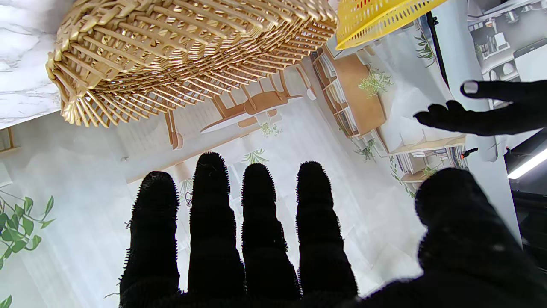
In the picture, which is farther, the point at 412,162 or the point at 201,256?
the point at 412,162

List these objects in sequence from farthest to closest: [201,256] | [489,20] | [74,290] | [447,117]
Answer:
[489,20] → [74,290] → [447,117] → [201,256]

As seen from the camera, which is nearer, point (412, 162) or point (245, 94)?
point (245, 94)

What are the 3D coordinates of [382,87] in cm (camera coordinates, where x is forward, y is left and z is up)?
(108.4, -53.4, 32.4)

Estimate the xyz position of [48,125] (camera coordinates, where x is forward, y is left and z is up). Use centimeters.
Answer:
(57.0, 54.0, 7.8)

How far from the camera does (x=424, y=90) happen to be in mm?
1154

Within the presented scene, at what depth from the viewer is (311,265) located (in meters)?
0.095

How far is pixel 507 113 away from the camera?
29.4cm

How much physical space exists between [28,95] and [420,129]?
4.354 ft

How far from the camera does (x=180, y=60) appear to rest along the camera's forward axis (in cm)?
32.7

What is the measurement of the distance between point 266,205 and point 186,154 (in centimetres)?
60.0

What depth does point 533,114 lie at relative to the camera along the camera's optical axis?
27.7 cm

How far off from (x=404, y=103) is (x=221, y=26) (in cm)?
117.1

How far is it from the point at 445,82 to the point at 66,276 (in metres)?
1.664

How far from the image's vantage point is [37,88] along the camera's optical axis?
282 millimetres

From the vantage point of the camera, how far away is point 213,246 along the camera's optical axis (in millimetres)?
94

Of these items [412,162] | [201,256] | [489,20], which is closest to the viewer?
[201,256]

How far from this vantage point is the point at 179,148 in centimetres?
66.5

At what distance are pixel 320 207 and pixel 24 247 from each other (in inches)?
28.39

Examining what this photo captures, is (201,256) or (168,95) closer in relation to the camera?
(201,256)

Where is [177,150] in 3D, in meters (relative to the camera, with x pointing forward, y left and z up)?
(0.662, 0.256, 0.017)

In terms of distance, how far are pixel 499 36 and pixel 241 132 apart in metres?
2.639

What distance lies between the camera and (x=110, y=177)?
592 millimetres
